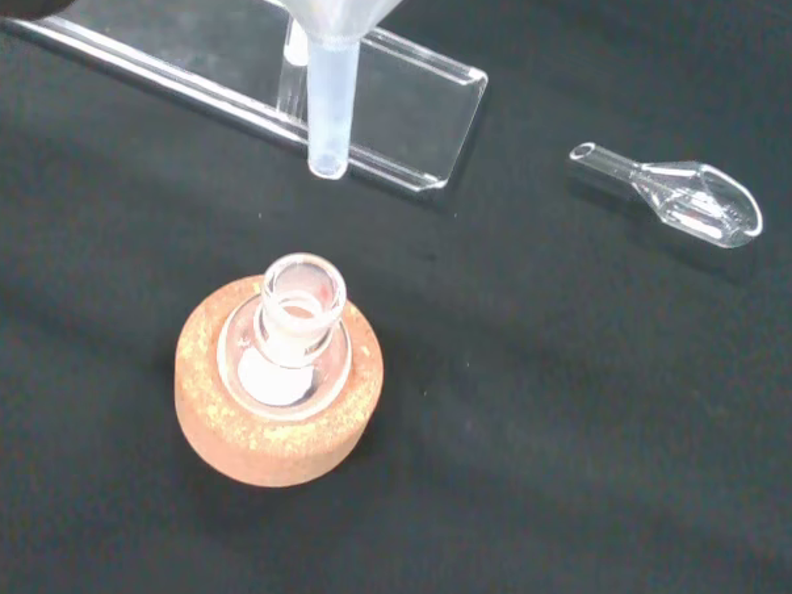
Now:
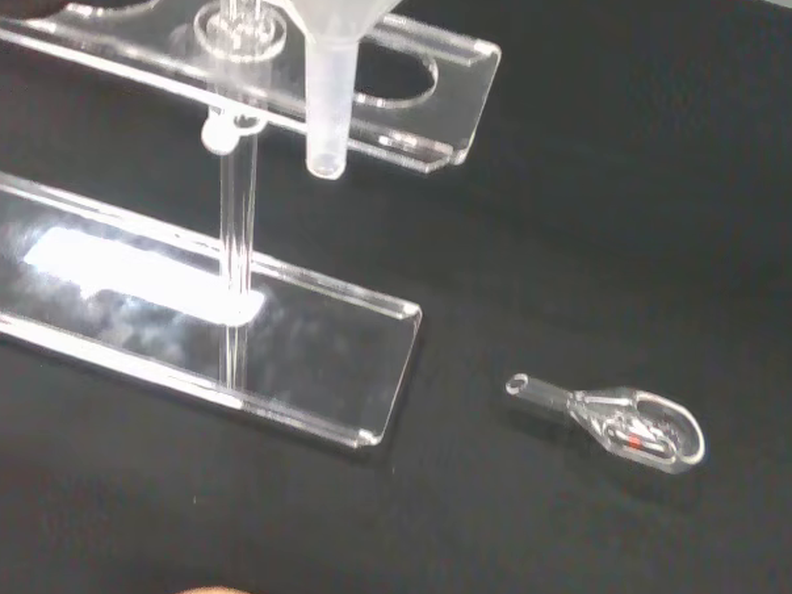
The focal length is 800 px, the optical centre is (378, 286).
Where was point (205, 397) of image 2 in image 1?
[267, 127]
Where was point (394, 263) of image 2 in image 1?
[459, 31]
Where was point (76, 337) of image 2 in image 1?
[136, 53]
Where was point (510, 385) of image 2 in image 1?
[574, 152]
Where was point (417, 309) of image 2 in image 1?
[482, 75]
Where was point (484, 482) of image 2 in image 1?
[543, 236]
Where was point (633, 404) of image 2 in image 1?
[699, 175]
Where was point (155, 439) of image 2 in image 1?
[218, 157]
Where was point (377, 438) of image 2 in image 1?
[441, 184]
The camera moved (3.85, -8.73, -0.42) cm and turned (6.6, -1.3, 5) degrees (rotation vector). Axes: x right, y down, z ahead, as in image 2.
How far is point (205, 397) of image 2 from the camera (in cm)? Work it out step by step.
Same point in image 1: (267, 127)
Lens distortion: small
Corrected for the turn = (267, 127) rotated by (-6.6, 1.3, -5) degrees = (278, 231)
Shift in y = 231 − 397 = -166 px
Pixels from centre = 231 − 286 = -55 px
Depth = (focal length × move down − pixels from centre × move ahead) ÷ shift = (800 × (-8.73) − (-55) × (-0.42)) ÷ (-166) = (-6984 − 23.1) ÷ (-166) = -7007.1 ÷ (-166) = 42.2 cm
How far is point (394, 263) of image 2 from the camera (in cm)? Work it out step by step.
Same point in image 1: (459, 31)
Lens distortion: small
Corrected for the turn = (459, 31) rotated by (-6.6, 1.3, -5) degrees = (457, 122)
Shift in y = 122 − 263 = -141 px
Pixels from centre = 122 − 286 = -164 px
Depth = (focal length × move down − pixels from centre × move ahead) ÷ shift = (800 × (-8.73) − (-164) × (-0.42)) ÷ (-141) = (-6984 − 68.88) ÷ (-141) = -7052.88 ÷ (-141) = 50.0 cm
